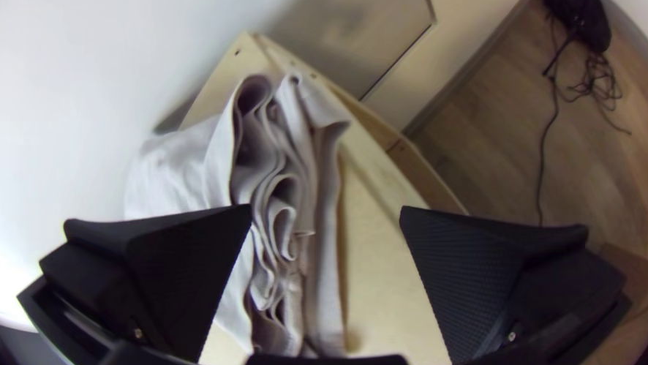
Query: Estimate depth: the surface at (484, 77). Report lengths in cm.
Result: 69.8 cm
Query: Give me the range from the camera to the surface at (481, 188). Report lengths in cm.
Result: 71.3 cm
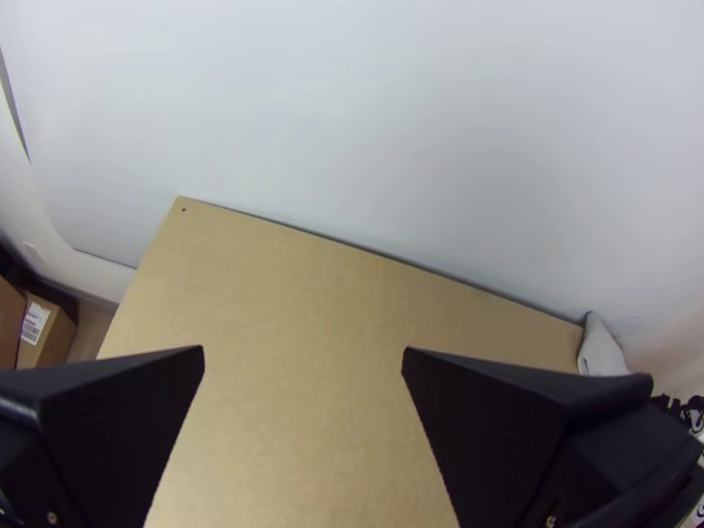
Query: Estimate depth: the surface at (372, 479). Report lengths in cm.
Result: 39.3 cm
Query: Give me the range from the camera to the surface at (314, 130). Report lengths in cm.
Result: 42.5 cm
